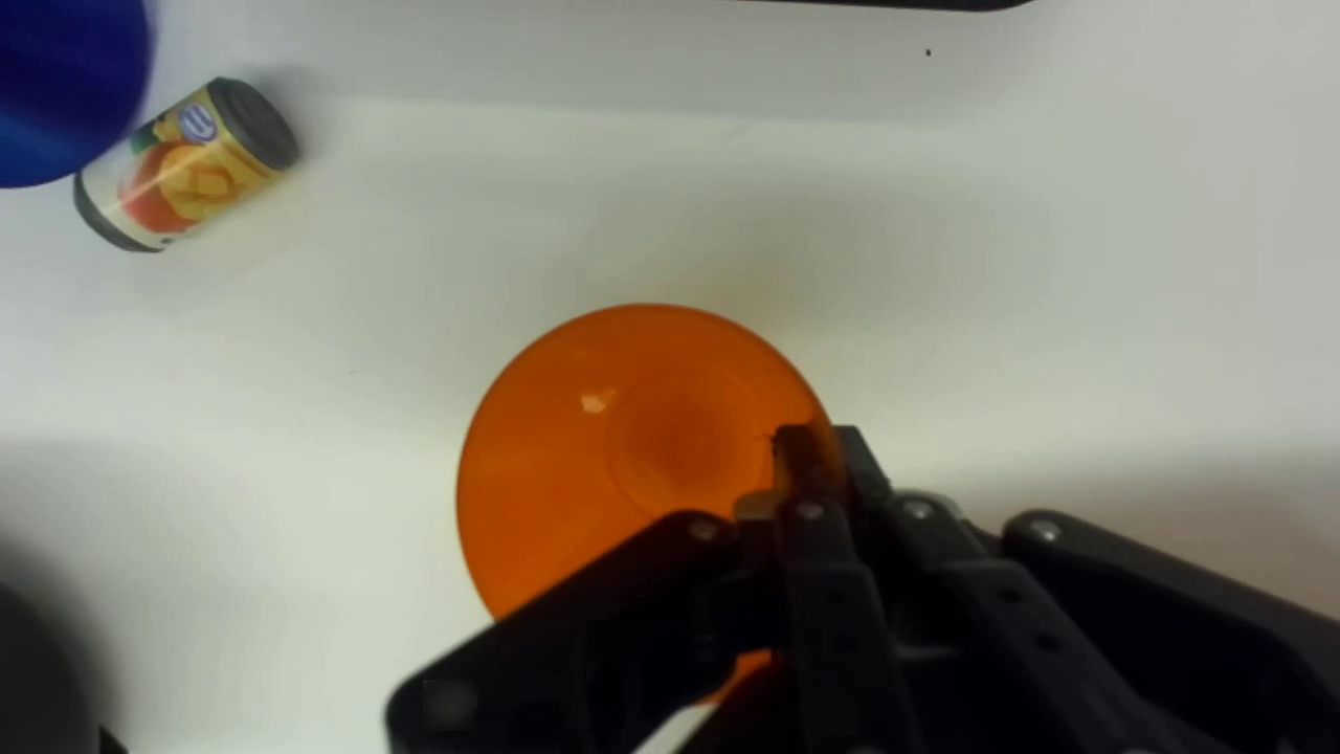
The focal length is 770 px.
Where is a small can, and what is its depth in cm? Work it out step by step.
Location: (211, 150)
Opposite edges: (92, 228), (275, 110)
Apparent span = sqrt((275 - 92)**2 + (228 - 110)**2) = 218 px
True span ~ 5.8 cm
Depth = focal length * true span / apparent span = 770 * 5.8 / 218 = 20.5 cm
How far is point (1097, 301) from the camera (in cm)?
23.2
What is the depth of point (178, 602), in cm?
24.9
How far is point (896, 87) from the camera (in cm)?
22.3
